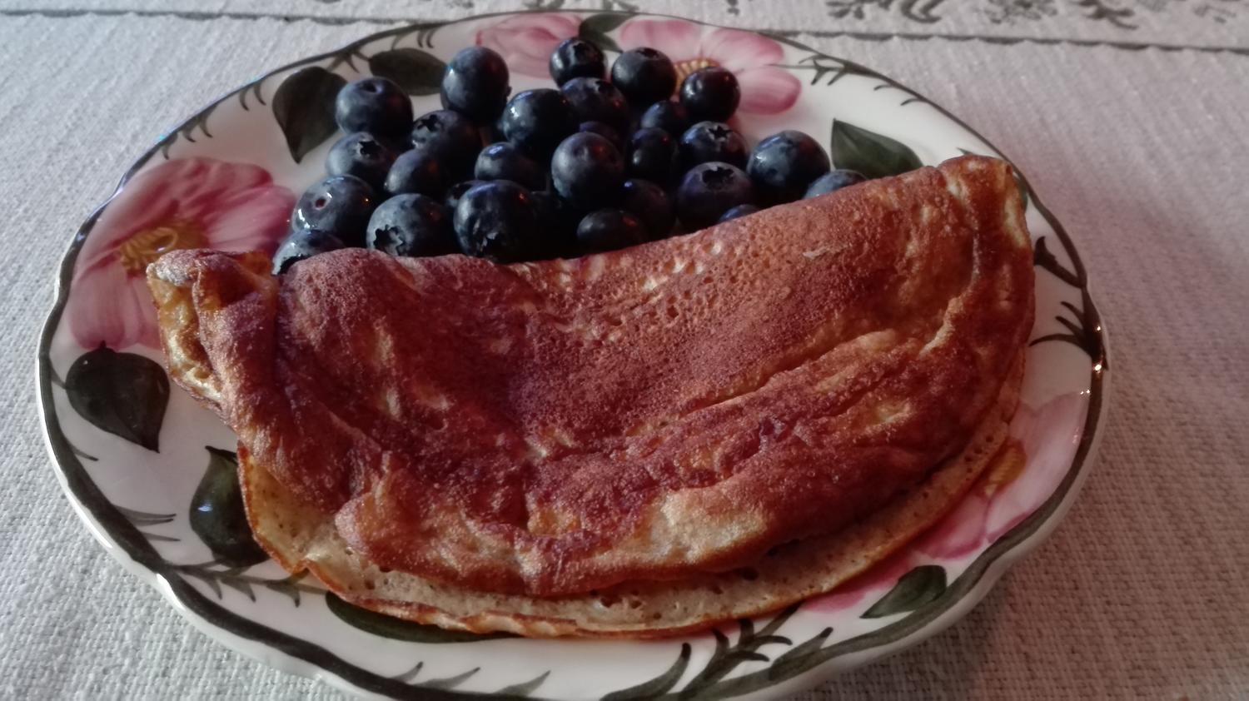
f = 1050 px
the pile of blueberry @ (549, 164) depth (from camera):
10.9 inches
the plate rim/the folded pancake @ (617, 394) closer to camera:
the plate rim
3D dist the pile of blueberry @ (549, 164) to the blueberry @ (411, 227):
1.9 inches
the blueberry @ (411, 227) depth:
9.7 inches
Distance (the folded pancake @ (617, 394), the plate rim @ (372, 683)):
2.9 inches
